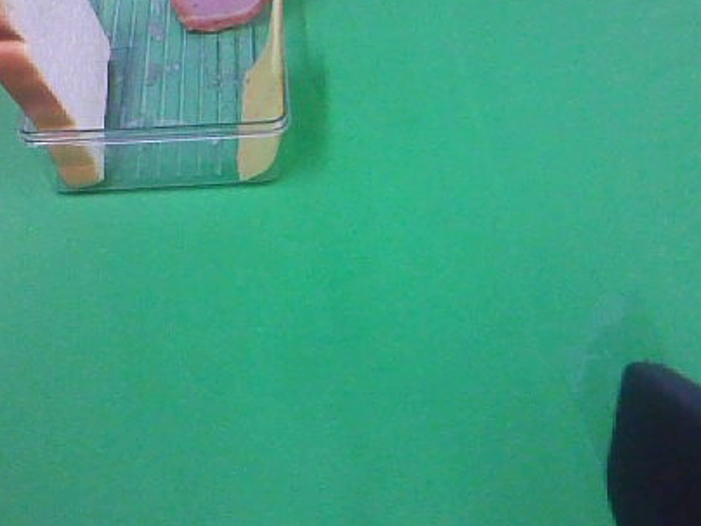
remaining stroke from the fingertips to the bacon strip at (x=209, y=4) ... 44.7 centimetres
required lateral move for the bacon strip at (x=209, y=4) ... Left
